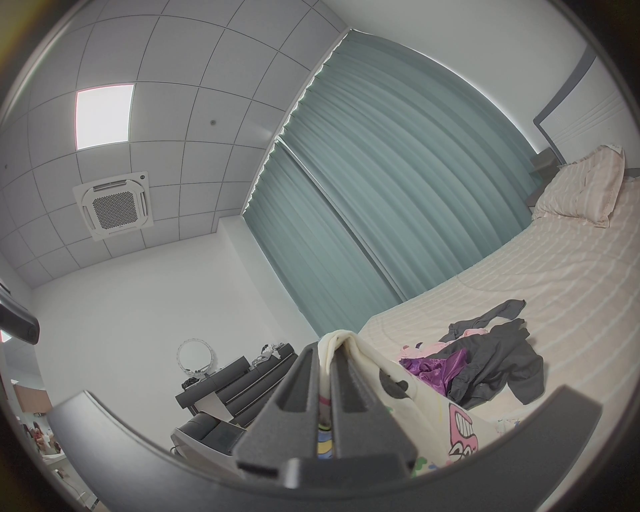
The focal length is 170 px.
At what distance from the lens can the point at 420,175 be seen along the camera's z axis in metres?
1.236

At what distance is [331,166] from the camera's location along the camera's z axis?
5.650 feet

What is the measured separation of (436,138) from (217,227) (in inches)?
135.83

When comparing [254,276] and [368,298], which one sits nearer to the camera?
[368,298]

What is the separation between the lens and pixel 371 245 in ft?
5.538

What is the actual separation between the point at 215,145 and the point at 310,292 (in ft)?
7.514

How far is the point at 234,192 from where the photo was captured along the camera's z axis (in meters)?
2.519

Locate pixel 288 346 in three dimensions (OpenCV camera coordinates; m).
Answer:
(-0.437, 1.299, 2.287)

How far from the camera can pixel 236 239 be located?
2.778 metres

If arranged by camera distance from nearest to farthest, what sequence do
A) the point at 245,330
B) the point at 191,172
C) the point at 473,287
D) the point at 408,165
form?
the point at 473,287 < the point at 408,165 < the point at 191,172 < the point at 245,330

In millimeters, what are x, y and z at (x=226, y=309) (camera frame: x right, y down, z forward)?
(-1450, 824, 2426)

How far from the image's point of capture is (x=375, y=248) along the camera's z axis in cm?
166.5

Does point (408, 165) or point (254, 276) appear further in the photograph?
point (254, 276)

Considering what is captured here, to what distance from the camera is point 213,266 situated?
8.769 ft

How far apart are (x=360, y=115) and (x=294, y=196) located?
123.0cm

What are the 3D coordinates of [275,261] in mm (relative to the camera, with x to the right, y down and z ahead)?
(-707, 82, 2760)

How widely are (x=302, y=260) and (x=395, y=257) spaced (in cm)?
124.6

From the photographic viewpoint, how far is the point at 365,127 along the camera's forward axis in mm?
1377

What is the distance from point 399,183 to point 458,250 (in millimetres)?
759

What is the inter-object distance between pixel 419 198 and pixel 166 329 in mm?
3361

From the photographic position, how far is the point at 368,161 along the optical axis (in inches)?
57.96

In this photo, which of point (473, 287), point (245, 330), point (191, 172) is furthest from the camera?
point (245, 330)

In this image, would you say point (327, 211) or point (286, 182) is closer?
point (327, 211)
